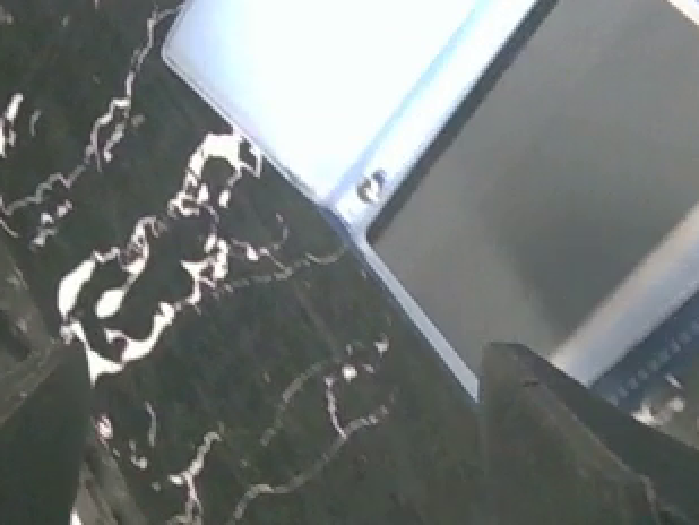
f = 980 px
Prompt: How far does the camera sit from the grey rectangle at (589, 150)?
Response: 200 mm

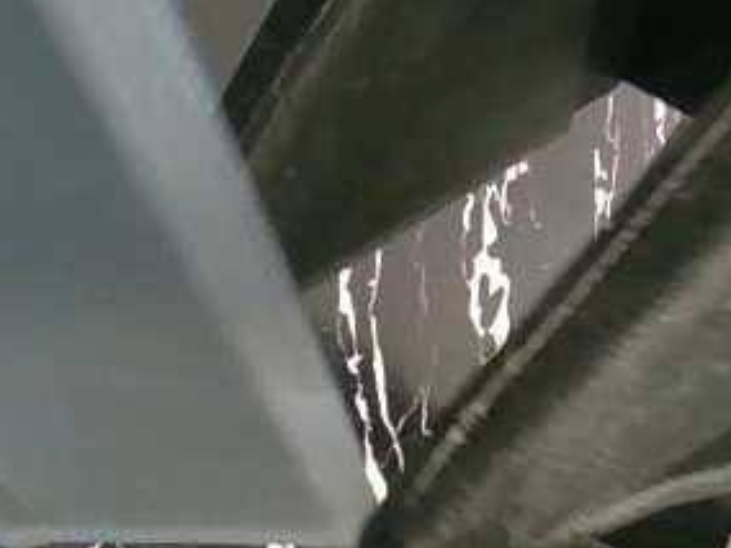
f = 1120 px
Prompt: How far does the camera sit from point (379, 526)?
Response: 94 mm

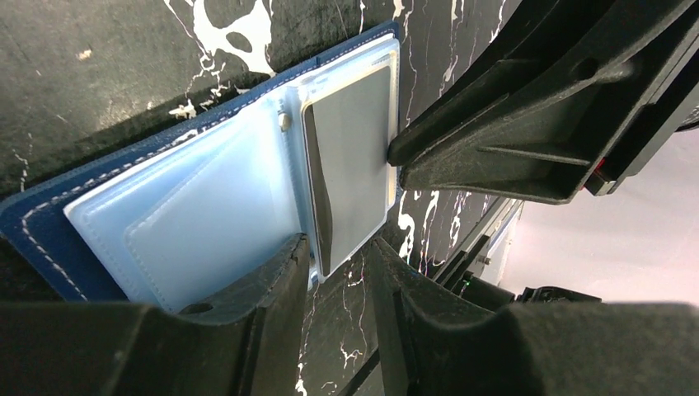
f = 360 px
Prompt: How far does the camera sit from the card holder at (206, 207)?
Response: 103 mm

